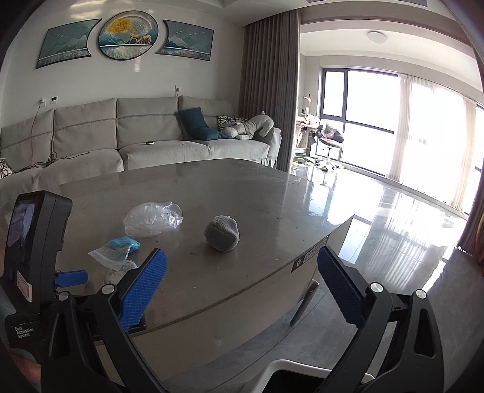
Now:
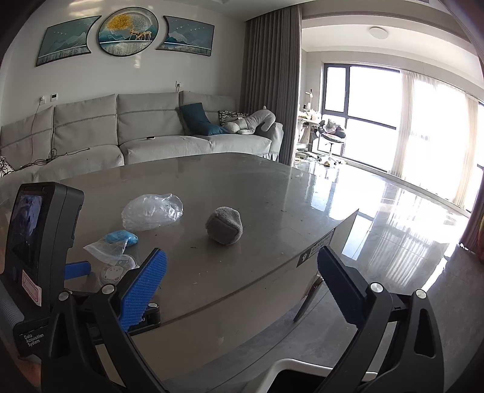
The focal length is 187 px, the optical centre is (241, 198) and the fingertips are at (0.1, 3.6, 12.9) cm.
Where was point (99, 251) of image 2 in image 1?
[104, 257]
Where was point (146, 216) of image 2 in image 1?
[148, 223]
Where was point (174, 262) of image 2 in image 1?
[174, 266]
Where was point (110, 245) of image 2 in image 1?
[114, 251]
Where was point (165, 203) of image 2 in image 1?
[165, 211]
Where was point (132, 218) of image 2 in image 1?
[133, 225]
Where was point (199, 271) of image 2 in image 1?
[197, 276]
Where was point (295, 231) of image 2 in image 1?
[290, 238]
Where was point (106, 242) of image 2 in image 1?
[109, 248]
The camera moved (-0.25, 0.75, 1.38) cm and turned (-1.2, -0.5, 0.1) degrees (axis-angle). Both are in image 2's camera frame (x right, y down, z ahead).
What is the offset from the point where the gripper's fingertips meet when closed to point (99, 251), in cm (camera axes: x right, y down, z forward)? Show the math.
Match in image 1: (104, 257)
Lens distortion: too large to triangulate
Depth ≈ 18.7 cm
Right of the camera ≈ -18.8 cm
Down from the camera ≈ 7.0 cm
Offset = (right, down, depth) − fingertips = (-18.8, 7.0, 18.7) − (0.1, 3.6, 12.9) = (-18.9, 3.4, 5.8) cm
Between the fingers? no
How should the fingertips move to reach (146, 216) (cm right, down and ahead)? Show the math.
Match in image 1: (148, 223)
Lens distortion: small
With the camera's turn undone = (148, 223) rotated by (1.2, 0.5, -0.1) degrees = (150, 219)
Disparity in x = 150 − 146 = 4 px, too small to triangulate
Depth ≈ 25.6 cm
Right of the camera ≈ -14.4 cm
Down from the camera ≈ 2.6 cm
Offset = (right, down, depth) − fingertips = (-14.4, 2.6, 25.6) − (0.1, 3.6, 12.9) = (-14.5, -1.0, 12.7) cm
Between the fingers? no
